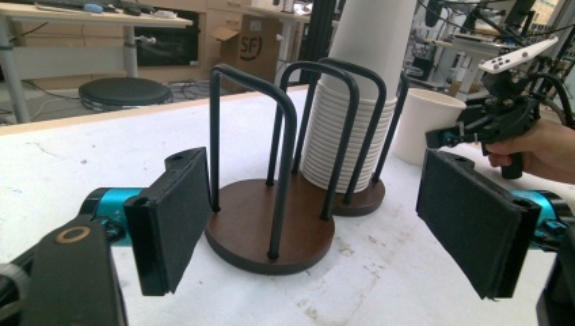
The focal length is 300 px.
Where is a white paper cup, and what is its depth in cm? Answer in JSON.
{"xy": [431, 109], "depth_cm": 37.1}
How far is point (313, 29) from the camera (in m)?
1.453
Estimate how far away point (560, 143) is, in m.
0.335
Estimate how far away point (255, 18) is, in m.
2.491
